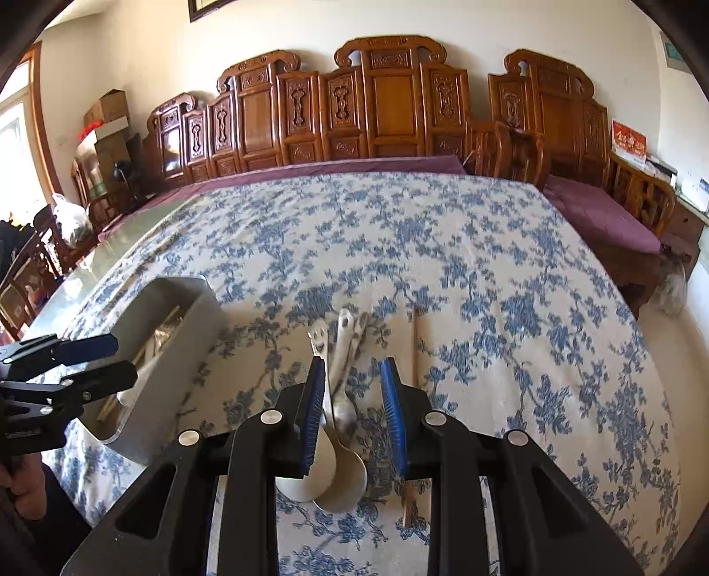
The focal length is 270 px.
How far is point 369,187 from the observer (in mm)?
551

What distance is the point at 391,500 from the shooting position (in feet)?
0.485

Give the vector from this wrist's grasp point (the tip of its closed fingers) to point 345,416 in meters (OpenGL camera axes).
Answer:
(-0.007, -0.055, -0.072)

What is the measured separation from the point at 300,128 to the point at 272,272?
114.1cm

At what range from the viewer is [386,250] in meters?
0.360

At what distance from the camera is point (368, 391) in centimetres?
21.5

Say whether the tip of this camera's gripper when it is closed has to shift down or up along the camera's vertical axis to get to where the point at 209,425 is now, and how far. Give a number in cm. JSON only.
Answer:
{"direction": "down", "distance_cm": 7.5}

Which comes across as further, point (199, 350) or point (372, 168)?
point (372, 168)

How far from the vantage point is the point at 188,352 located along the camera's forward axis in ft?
0.745

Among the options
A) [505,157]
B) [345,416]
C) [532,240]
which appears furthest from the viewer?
[505,157]

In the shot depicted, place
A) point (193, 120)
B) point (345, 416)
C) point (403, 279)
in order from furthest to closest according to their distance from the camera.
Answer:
point (193, 120)
point (403, 279)
point (345, 416)

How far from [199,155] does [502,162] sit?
1.607 m

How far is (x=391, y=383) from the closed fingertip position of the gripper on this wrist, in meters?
0.030

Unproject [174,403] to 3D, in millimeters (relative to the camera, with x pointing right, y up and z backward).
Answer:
(-168, -99, -203)

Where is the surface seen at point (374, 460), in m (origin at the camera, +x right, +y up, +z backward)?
(0.016, -0.116, -0.172)

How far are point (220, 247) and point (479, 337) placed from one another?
1.359 feet

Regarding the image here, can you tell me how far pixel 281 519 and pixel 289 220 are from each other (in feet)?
1.459

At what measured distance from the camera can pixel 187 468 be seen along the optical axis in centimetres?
5.0

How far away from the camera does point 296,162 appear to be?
1.238 m

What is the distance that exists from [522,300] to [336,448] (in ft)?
0.815

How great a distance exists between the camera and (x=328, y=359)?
0.801ft

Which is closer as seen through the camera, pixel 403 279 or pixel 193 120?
pixel 403 279

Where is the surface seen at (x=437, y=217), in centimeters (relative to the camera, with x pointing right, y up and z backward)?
(13.9, 13.4, -42.1)

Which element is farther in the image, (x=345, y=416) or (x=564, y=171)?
(x=564, y=171)

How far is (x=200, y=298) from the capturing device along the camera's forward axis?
243 mm

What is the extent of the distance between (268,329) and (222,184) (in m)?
1.261

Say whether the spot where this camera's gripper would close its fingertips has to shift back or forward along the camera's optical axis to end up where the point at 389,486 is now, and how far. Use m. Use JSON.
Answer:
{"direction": "forward", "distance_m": 0.027}
